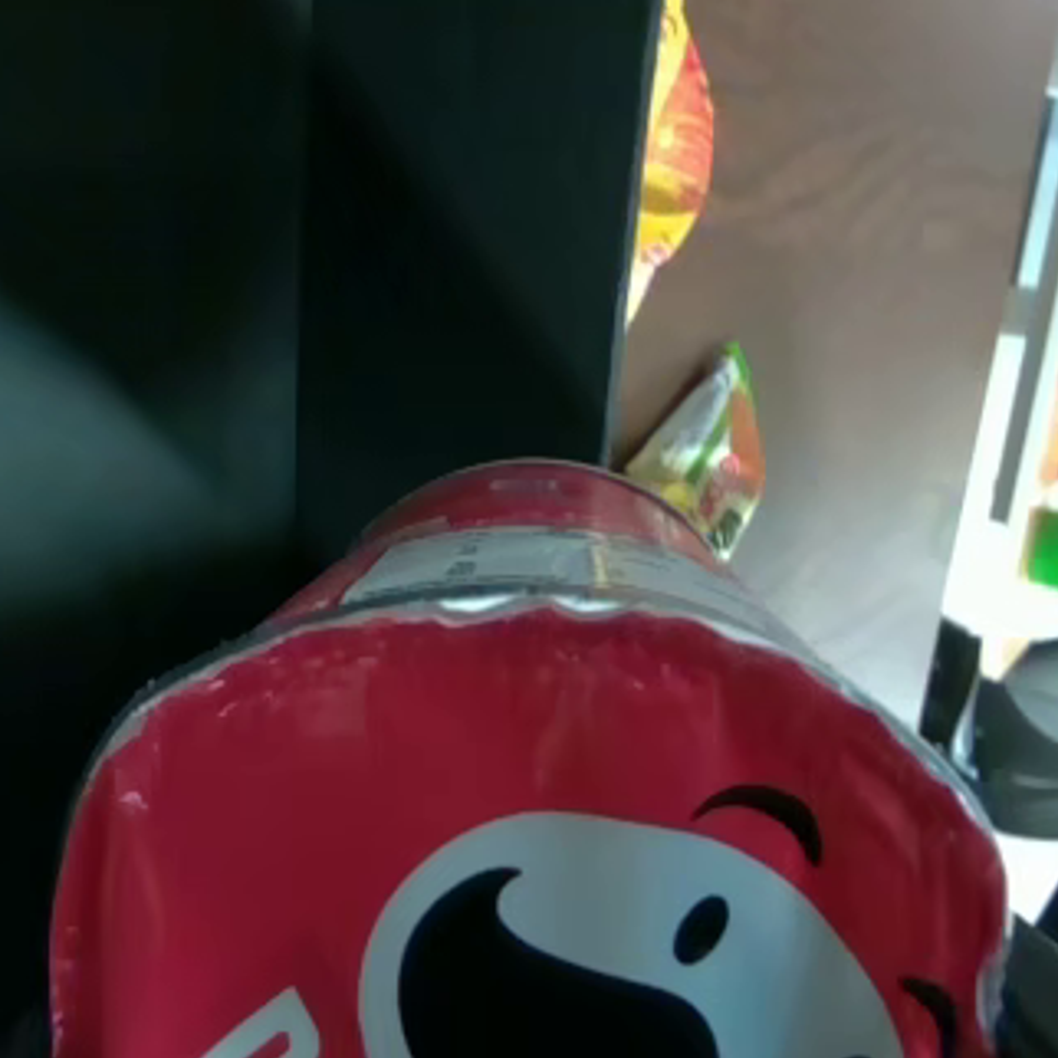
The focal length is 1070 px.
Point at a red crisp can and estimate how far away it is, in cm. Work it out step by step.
Position in the image: (514, 832)
Opposite edges: (90, 773), (951, 773)
Size in pixels = 951 − 90 = 861 px
Real size ≈ 4.8 cm
Distance from the camera = focal length × real size / size in pixels = 1070 × 4.8 / 861 = 6.0 cm
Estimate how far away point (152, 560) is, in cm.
20.7
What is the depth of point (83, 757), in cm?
20.5
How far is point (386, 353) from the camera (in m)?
0.209
